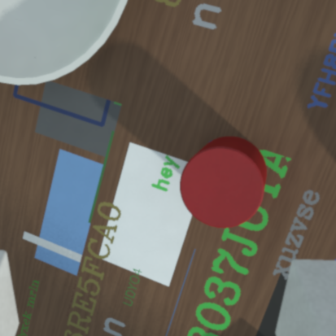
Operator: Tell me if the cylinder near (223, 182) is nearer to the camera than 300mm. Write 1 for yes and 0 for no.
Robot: 1
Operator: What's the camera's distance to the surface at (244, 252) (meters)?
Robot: approx. 0.23m
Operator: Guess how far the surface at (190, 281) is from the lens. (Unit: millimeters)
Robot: approx. 235mm
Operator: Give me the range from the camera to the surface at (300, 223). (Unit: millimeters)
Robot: approx. 217mm
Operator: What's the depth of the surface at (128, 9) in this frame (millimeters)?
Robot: approx. 216mm
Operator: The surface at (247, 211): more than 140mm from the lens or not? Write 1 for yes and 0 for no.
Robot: 1
